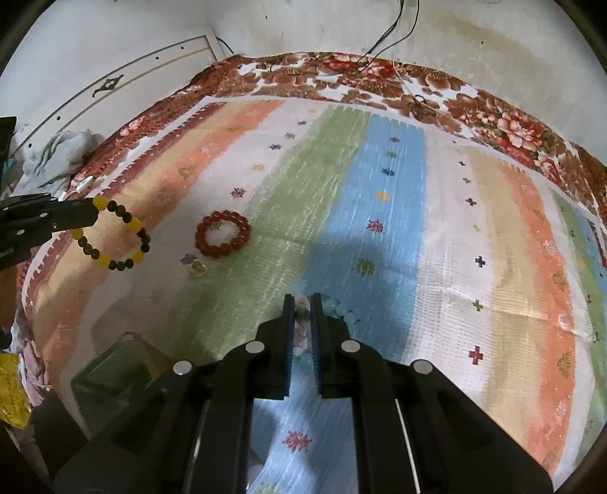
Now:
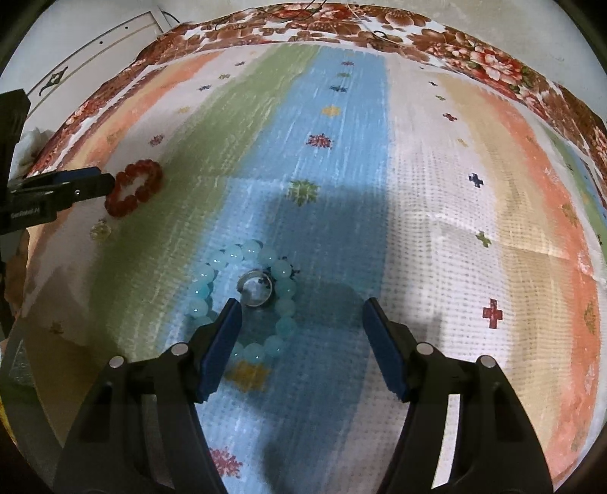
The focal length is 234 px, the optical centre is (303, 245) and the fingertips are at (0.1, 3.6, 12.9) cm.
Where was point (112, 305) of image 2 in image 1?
[211, 330]
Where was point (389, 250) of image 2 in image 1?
[415, 311]
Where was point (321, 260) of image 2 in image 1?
[374, 314]
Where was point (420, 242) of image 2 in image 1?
[434, 307]
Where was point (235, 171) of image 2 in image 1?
[315, 243]
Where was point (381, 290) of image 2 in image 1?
[408, 335]
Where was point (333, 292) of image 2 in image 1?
[379, 336]
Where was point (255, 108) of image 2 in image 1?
[324, 183]
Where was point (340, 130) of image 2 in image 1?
[389, 216]
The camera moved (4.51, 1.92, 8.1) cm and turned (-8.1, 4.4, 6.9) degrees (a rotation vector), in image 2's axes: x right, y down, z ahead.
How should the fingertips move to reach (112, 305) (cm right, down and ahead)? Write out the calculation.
Match in image 1: (211, 330)
Lens distortion: too large to triangulate
Depth ≈ 12.4 cm
Right of the camera ≈ -14.2 cm
Down from the camera ≈ 4.4 cm
From the fingertips = (right, down, depth) - fingertips = (-14.2, 4.4, 12.4) - (0.1, 3.6, 12.9) = (-14.3, 0.8, -0.5) cm
Is that point where the fingertips would close? no
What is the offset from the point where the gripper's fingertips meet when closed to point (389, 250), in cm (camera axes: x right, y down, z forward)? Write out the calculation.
Match in image 1: (415, 311)
Lens distortion: too large to triangulate
Depth ≈ 13.6 cm
Right of the camera ≈ 5.3 cm
Down from the camera ≈ 0.3 cm
From the fingertips = (right, down, depth) - fingertips = (5.3, 0.3, 13.6) - (0.1, 3.6, 12.9) = (5.2, -3.3, 0.7) cm
Is that point where the fingertips would close? no
